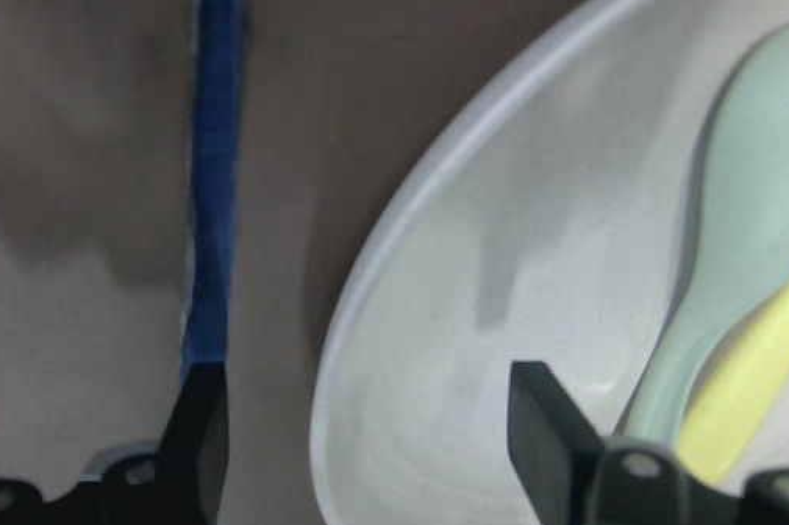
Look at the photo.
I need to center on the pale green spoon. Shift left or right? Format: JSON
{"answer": "right"}
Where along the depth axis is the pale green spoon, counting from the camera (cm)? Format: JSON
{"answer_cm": 16.4}
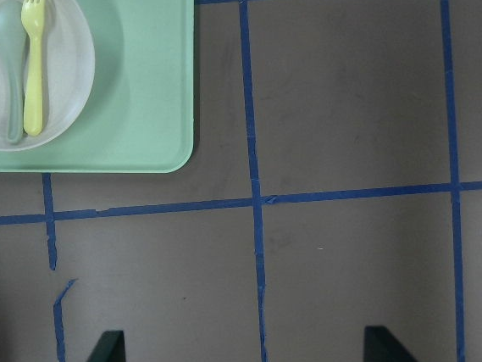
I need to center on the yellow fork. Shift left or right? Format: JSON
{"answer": "left"}
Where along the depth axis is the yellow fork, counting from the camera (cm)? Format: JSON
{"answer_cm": 43.4}
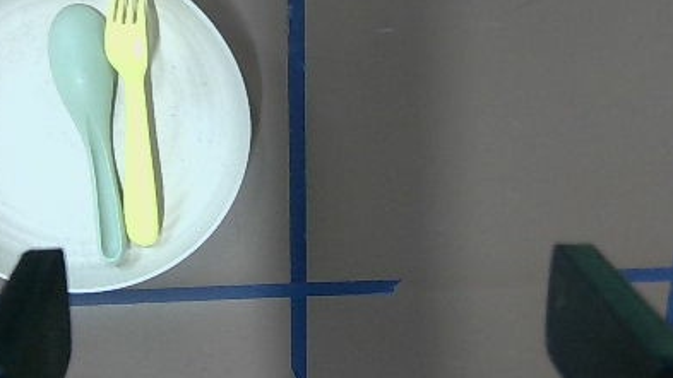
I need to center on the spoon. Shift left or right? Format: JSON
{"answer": "left"}
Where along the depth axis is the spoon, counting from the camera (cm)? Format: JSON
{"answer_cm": 44.3}
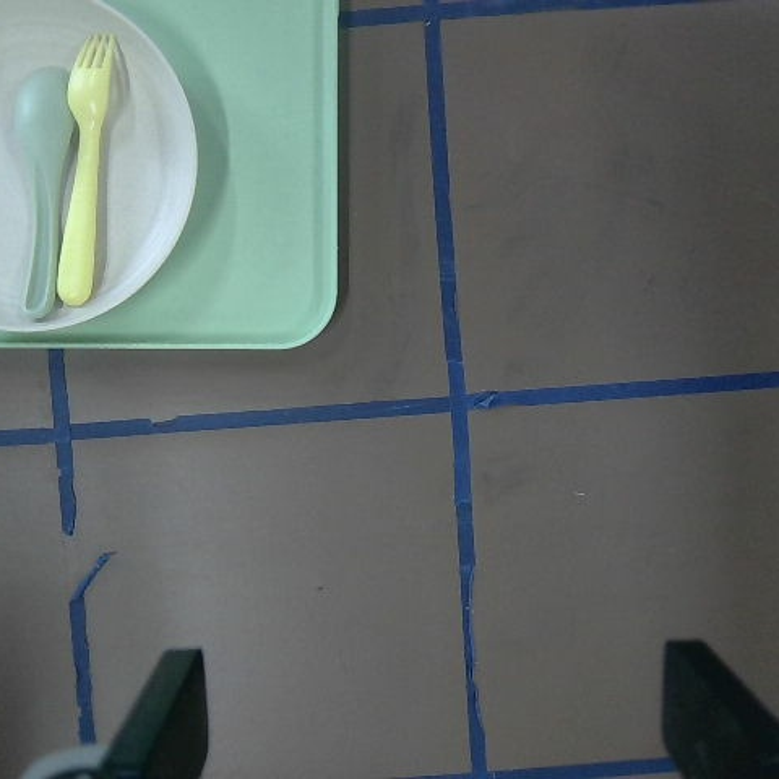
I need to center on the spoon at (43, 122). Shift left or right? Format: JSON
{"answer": "left"}
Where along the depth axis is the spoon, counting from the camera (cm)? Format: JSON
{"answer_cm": 44.8}
